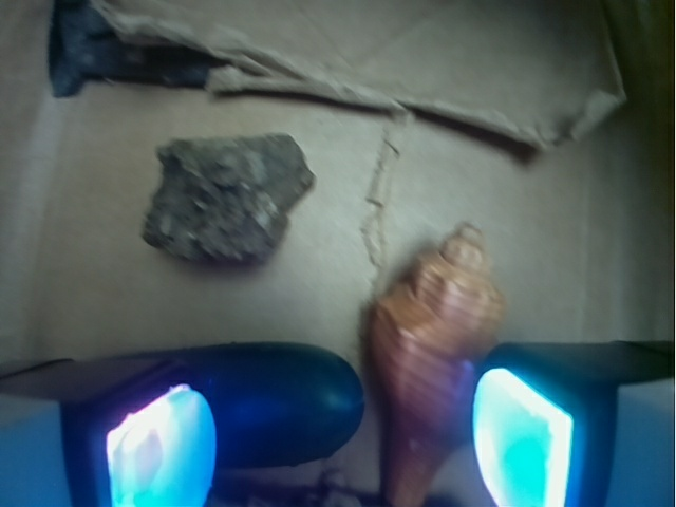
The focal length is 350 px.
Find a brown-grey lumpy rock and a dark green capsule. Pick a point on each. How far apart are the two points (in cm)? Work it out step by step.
Brown-grey lumpy rock: at (227, 194), depth ≈ 6.7 cm
Dark green capsule: at (280, 401), depth ≈ 8.0 cm
Offset across the image ≈ 4.6 cm
Depth offset = 8.0 - 6.7 = 1.3 cm
Straight-line distance = √(offset across the image² + depth offset²) = √(4.6² + 1.3²) = 4.8 cm
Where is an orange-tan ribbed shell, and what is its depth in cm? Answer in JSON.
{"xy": [433, 343], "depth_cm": 7.3}
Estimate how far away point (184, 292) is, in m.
0.09
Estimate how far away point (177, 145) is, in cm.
7.1
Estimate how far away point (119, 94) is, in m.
0.10
